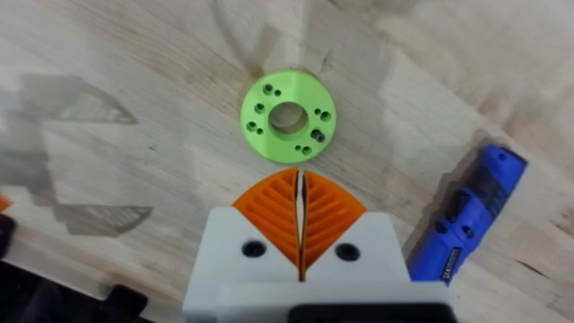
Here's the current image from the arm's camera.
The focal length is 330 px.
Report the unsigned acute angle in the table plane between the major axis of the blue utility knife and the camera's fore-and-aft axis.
22°
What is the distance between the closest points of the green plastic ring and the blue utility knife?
145 mm
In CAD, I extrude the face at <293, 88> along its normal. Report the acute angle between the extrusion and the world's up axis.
4°
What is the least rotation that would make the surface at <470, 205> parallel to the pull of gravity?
64°
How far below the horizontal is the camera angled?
64°
